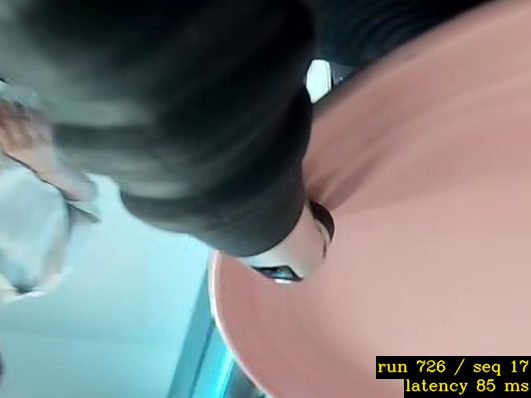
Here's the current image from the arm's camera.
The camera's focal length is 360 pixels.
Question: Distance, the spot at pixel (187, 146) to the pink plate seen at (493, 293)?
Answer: Close to 14.8 centimeters.

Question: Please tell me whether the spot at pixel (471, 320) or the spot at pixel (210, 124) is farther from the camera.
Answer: The spot at pixel (471, 320) lies farther out.

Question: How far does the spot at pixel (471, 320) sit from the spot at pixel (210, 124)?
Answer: I'd say 15.8 centimeters.

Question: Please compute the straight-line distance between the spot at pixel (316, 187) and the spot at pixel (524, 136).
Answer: About 6.2 centimeters.

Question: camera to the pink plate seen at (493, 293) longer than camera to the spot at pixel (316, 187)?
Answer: Yes

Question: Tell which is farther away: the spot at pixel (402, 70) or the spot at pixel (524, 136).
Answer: Probably the spot at pixel (524, 136).

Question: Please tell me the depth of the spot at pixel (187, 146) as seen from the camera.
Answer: Depth: 5.3 centimeters.

